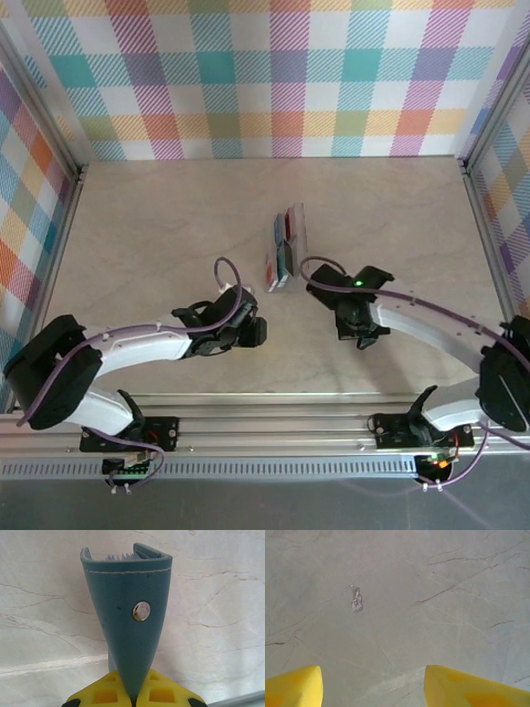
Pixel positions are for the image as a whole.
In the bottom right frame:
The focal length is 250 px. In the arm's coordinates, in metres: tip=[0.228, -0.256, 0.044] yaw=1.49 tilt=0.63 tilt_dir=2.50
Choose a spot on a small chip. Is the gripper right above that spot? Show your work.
Small chip: pixel (356, 600)
Where the gripper would land: (351, 661)
Error right in the picture ≈ 0.002 m
Error up in the picture ≈ 0.029 m
Picture right, in the arm's axes = (cos(yaw), sin(yaw)) = (cos(1.49), sin(1.49)) = (0.081, 0.997)
Picture up, in the arm's axes = (-sin(yaw), cos(yaw)) = (-0.997, 0.081)
Move = error right · picture right + error up · picture up = 0.002 · (0.081, 0.997) + 0.029 · (-0.997, 0.081) = (-0.029, 0.004) m
New position = tip + move = (0.228, -0.256) + (-0.029, 0.004) = (0.199, -0.252) m
Length of the move = √((-0.029)² + 0.004²) = 0.029 m
Lined up (within 0.02 m)? 0.029 ≥ 0.02, so no
